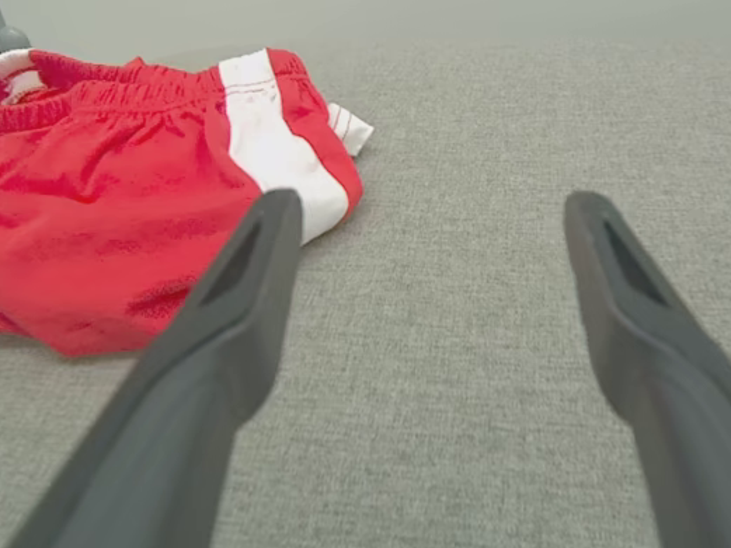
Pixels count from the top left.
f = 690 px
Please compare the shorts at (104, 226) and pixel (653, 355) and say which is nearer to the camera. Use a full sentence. Comparing the shorts at (104, 226) and pixel (653, 355), the smaller distance from the camera belongs to pixel (653, 355).
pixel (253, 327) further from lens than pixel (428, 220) No.
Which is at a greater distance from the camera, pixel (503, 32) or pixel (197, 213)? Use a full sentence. For pixel (503, 32) versus pixel (197, 213), the deeper object is pixel (503, 32).
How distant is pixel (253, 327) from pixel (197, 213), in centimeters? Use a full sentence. The distance from pixel (197, 213) to pixel (253, 327) is 16.4 cm.
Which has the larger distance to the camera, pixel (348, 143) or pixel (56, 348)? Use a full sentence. Given pixel (348, 143) and pixel (56, 348), the farther one from the lens is pixel (348, 143).
